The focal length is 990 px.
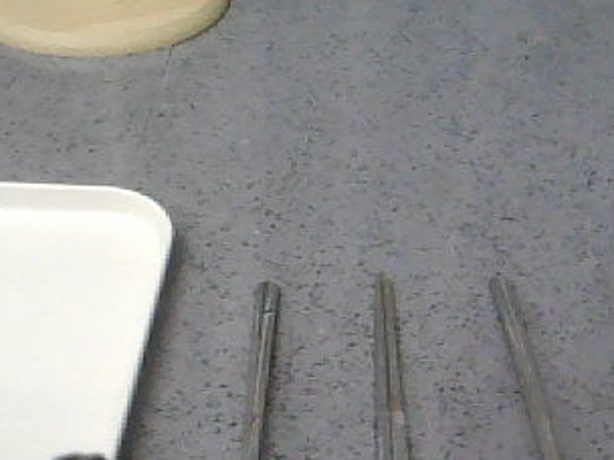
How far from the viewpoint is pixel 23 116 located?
51.4cm

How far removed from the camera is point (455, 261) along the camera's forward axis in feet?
1.397

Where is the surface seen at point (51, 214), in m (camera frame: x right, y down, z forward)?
(-0.110, -0.006, 0.444)

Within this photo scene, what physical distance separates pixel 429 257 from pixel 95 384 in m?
0.149

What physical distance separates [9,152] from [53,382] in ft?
0.516

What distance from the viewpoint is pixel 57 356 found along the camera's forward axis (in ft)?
1.247

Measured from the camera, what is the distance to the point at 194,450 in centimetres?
34.8

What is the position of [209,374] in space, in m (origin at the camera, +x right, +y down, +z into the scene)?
(-0.036, 0.054, 0.376)

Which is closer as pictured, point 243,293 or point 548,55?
point 243,293

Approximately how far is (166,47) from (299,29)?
78 mm

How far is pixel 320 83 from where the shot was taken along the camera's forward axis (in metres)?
0.542

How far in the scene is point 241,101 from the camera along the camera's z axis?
528mm

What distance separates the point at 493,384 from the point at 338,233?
0.353ft

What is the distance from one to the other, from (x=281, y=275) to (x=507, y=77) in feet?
0.679

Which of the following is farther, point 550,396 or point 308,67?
point 308,67

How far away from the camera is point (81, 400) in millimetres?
364

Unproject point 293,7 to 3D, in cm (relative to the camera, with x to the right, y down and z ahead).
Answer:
(-0.8, -13.7, 61.5)

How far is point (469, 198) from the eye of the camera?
0.462 meters

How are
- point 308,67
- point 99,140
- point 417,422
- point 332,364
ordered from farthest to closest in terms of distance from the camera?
1. point 308,67
2. point 99,140
3. point 332,364
4. point 417,422

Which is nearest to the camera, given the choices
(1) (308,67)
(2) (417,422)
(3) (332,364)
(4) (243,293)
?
(2) (417,422)

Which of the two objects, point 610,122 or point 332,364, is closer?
point 332,364

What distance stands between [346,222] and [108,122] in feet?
0.469

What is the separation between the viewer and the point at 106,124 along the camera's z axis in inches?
20.07
